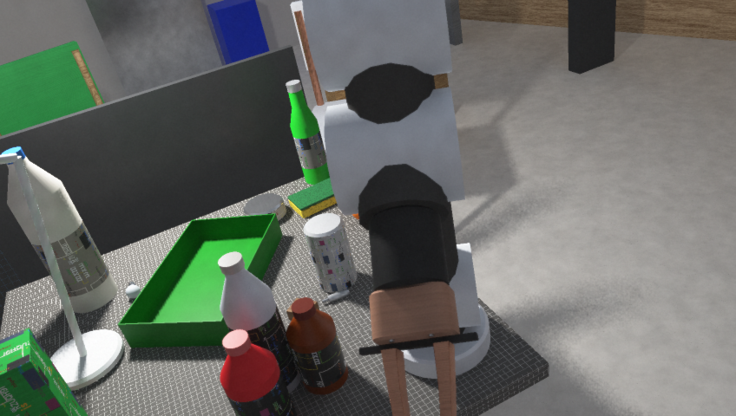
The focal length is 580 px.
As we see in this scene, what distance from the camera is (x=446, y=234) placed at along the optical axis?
2.241ft

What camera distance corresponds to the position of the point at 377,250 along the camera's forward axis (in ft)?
1.682

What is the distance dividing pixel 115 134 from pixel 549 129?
6.627 ft

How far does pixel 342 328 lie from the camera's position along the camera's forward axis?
2.951 feet

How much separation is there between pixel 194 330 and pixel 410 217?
536 mm

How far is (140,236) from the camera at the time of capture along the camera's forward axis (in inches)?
55.25

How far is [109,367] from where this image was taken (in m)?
0.910

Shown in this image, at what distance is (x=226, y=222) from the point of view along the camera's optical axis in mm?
1159

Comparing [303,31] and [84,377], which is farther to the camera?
[303,31]

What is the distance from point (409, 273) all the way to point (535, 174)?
2.040 metres

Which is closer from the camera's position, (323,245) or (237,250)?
(323,245)

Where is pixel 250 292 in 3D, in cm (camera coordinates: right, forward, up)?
(-14.7, 72.8, -10.6)

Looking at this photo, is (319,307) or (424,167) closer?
(424,167)

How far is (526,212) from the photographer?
7.202 feet

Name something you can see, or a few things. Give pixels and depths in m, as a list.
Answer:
- bottle [63,237]: 0.989 m
- can [266,205]: 1.199 m

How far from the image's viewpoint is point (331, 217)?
3.101ft

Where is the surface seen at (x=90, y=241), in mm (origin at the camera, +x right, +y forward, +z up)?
(-495, 1042, -60)

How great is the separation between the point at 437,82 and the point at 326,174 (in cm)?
174.0
